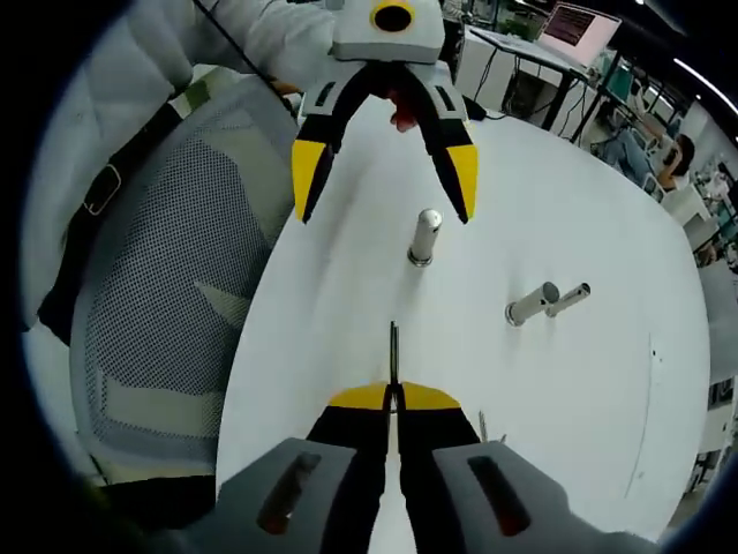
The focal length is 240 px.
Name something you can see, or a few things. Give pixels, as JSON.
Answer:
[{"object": "grey mesh chair", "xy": [151, 324]}]

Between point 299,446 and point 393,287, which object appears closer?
point 299,446

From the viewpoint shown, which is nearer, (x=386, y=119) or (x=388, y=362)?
(x=388, y=362)

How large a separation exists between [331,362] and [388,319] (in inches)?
2.57

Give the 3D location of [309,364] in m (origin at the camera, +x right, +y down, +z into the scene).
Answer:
(-0.067, 0.077, 0.203)

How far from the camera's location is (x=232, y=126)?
0.195m

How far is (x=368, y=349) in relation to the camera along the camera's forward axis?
0.691 feet

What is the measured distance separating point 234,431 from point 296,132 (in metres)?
0.373

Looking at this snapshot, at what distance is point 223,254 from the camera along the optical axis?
226 mm

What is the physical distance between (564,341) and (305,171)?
0.293 m

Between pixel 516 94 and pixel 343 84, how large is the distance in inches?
87.80

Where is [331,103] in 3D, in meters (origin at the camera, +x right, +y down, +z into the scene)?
(-0.034, -0.113, 0.124)

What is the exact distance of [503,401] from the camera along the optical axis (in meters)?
0.190

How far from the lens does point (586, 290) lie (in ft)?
0.553

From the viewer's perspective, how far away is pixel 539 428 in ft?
0.573

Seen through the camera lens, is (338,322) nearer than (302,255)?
Yes

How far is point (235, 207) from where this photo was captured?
23.2cm

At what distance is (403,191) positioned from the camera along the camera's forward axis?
28.6 cm
